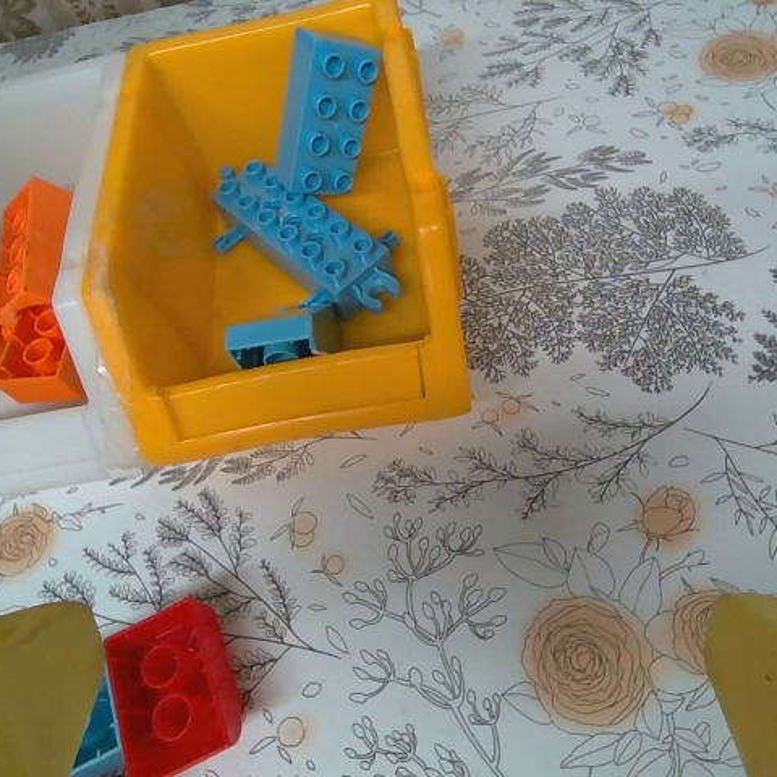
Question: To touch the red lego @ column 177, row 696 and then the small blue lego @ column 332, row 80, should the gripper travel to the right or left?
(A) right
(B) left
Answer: A

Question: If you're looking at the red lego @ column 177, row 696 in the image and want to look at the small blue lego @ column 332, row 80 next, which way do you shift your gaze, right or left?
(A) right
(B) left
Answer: A

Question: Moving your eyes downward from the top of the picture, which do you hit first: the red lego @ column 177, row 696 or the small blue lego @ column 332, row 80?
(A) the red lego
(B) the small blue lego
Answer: B

